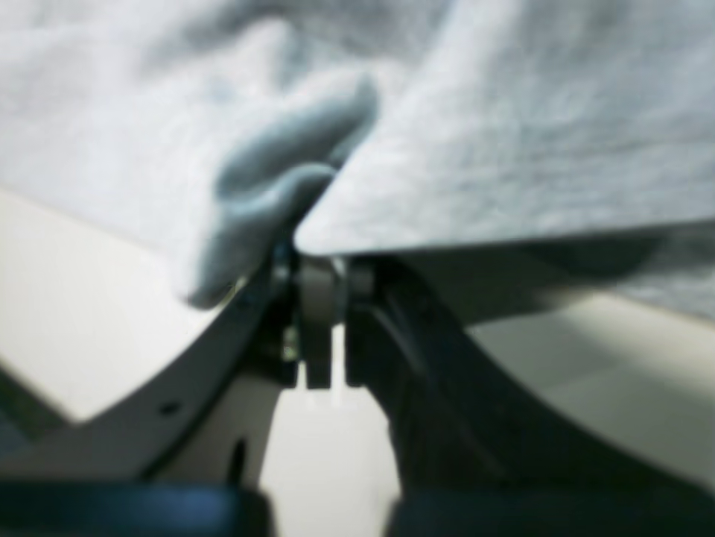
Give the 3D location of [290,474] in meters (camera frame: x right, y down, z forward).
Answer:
(-0.031, 0.093, 0.181)

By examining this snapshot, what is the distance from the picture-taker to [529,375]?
134 millimetres

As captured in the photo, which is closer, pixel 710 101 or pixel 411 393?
pixel 411 393

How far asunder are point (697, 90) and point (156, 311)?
223mm

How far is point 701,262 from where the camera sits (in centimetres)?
11.3

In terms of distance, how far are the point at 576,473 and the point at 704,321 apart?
9.6cm

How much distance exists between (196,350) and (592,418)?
0.119 m

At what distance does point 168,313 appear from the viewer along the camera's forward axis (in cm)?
20.3

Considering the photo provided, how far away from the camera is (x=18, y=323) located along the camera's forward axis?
267 mm

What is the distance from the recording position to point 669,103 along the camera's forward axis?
9.7cm

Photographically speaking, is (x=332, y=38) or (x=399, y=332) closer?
(x=399, y=332)

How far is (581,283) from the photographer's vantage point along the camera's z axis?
0.424 ft

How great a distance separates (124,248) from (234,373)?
0.610 feet

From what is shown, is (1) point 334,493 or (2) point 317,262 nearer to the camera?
(2) point 317,262

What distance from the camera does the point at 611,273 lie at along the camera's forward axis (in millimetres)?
125

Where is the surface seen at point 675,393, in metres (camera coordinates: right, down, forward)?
(0.089, 0.035, 0.119)

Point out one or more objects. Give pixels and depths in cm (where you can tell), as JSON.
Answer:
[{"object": "shirt", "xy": [524, 150]}, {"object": "table", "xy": [39, 299], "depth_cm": 25.4}]

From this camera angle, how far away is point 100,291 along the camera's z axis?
22.7 cm
